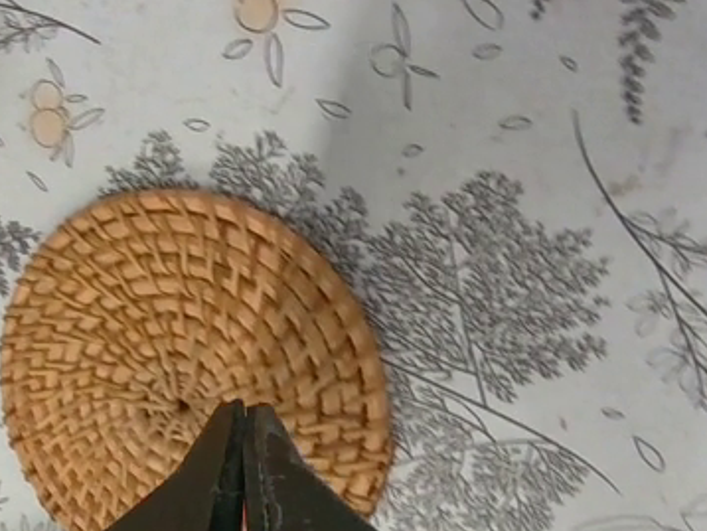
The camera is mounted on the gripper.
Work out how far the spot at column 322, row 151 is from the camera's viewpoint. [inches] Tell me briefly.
Close to 6.9 in.
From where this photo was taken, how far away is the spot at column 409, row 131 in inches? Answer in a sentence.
I'd estimate 6.7 in.
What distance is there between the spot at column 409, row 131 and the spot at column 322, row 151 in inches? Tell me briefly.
Somewhere around 0.8 in.
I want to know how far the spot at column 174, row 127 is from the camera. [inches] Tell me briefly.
Around 7.1 in.
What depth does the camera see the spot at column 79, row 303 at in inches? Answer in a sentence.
I'd say 7.4 in.
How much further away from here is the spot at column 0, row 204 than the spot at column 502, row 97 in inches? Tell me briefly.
by 1.2 in
